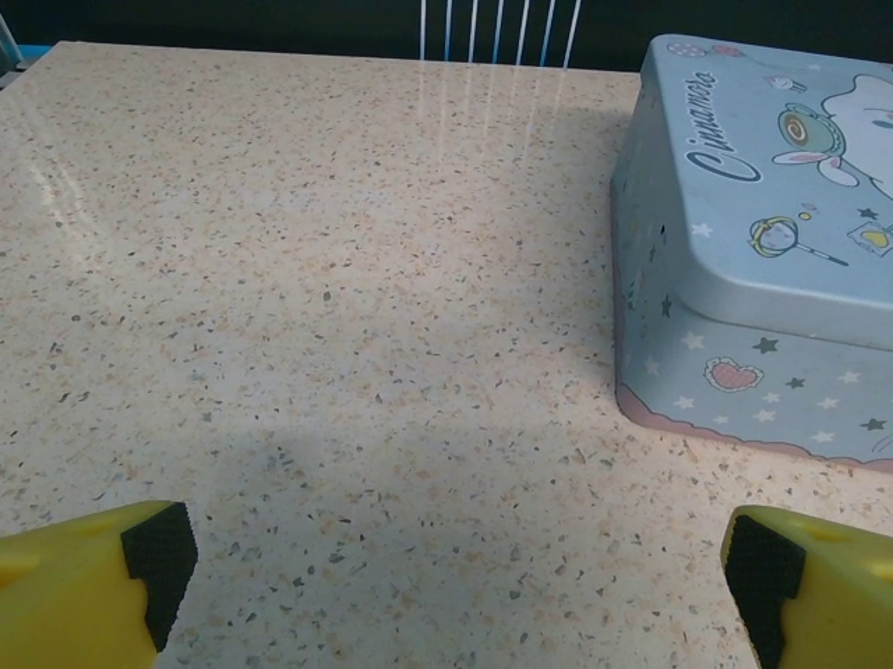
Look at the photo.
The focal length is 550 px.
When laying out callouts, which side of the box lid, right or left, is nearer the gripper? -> Left
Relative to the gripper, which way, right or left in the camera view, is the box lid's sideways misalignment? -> Right
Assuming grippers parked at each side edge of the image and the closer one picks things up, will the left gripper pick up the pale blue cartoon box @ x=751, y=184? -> No
